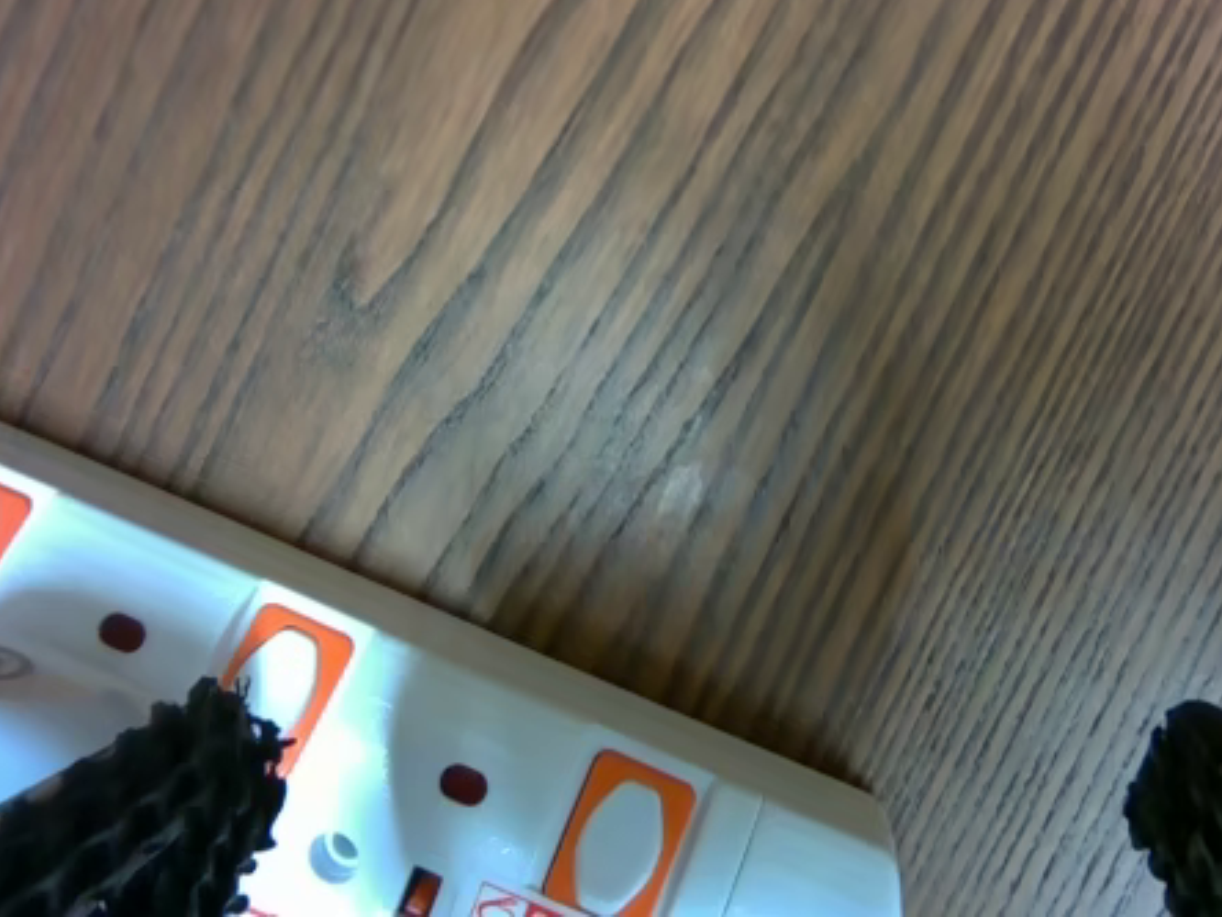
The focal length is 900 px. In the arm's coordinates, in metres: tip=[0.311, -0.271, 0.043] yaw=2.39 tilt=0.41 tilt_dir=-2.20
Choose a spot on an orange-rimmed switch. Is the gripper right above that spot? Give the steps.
Orange-rimmed switch: at (634, 805)
Where the gripper would land: (743, 623)
Offset right in the picture ~ -0.015 m
Offset up in the picture ~ -0.021 m
Picture right, in the arm's axes = (cos(yaw), sin(yaw)) = (cos(2.39), sin(2.39)) = (-0.731, 0.683)
Picture up, in the arm's axes = (-sin(yaw), cos(yaw)) = (-0.683, -0.731)
Move = offset right * picture right + offset up * picture up = -0.015 * (-0.731, 0.683) + (-0.021) * (-0.683, -0.731) = (0.025, 0.005) m
Goal = tip + move = (0.311, -0.271) + (0.025, 0.005) = (0.336, -0.266) m
Distance to move = sqrt(0.025**2 + 0.005**2) = 0.025 m
Lined up (within 0.02 m)? 0.025 >= 0.02, so no
